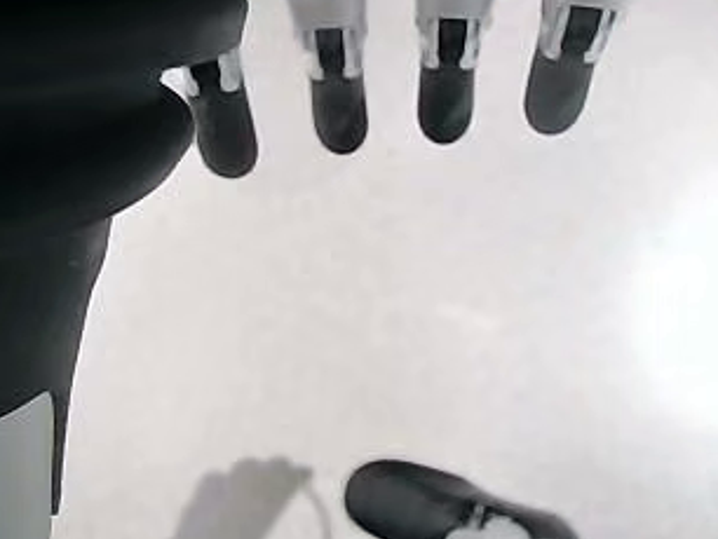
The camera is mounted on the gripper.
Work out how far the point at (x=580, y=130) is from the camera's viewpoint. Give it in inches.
23.7 in

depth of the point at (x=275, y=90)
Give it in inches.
27.6 in

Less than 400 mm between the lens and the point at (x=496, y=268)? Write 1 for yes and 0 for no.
0

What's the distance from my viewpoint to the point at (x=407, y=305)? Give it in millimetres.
617 mm

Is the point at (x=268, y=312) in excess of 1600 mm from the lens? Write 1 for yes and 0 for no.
0

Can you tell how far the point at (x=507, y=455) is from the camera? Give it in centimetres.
56.7 cm

